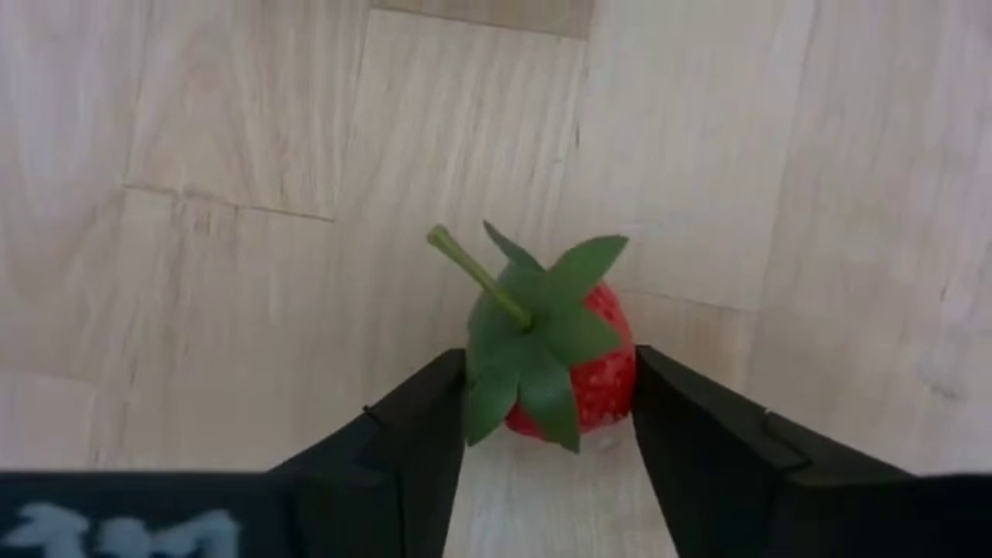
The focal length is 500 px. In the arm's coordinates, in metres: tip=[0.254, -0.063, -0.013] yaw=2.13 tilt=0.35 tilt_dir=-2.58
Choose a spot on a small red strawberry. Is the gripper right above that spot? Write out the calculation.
Small red strawberry: pixel (549, 371)
Where the gripper would land: (546, 366)
Gap right in the image ≈ -0.002 m
Gap up in the image ≈ 0.004 m
Image right, in the arm's axes = (cos(yaw), sin(yaw)) = (cos(2.13), sin(2.13)) = (-0.531, 0.848)
Image up, in the arm's axes = (-sin(yaw), cos(yaw)) = (-0.848, -0.531)
Move = gap right × image right + gap up × image up = -0.002 × (-0.531, 0.848) + 0.004 × (-0.848, -0.531) = (-0.002, -0.004) m
New position = tip + move = (0.254, -0.063) + (-0.002, -0.004) = (0.252, -0.067) m
Distance to move = √((-0.002)² + (-0.004)²) = 0.004 m
Lined up (within 0.02 m)? 0.004 < 0.02, so yes
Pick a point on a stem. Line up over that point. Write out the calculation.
Stem: pixel (512, 307)
Where the gripper would land: (546, 366)
Gap right in the image ≈ -0.008 m
Gap up in the image ≈ 0.015 m
Image right, in the arm's axes = (cos(yaw), sin(yaw)) = (cos(2.13), sin(2.13)) = (-0.531, 0.848)
Image up, in the arm's axes = (-sin(yaw), cos(yaw)) = (-0.848, -0.531)
Move = gap right × image right + gap up × image up = -0.008 × (-0.531, 0.848) + 0.015 × (-0.848, -0.531) = (-0.008, -0.015) m
New position = tip + move = (0.254, -0.063) + (-0.008, -0.015) = (0.246, -0.078) m
Distance to move = √((-0.008)² + (-0.015)²) = 0.017 m
Lined up before moving (within 0.02 m)? 0.017 < 0.02, so yes
